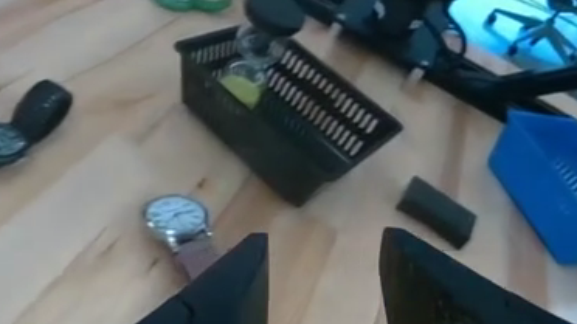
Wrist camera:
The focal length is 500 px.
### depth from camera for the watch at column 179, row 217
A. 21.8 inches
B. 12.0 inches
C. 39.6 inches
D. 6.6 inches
B

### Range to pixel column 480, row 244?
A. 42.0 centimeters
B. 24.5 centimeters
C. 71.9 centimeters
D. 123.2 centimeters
A

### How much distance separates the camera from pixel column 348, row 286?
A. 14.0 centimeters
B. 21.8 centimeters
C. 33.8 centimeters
C

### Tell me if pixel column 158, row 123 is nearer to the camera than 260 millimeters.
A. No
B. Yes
A

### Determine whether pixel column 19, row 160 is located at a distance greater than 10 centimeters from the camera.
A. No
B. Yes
B

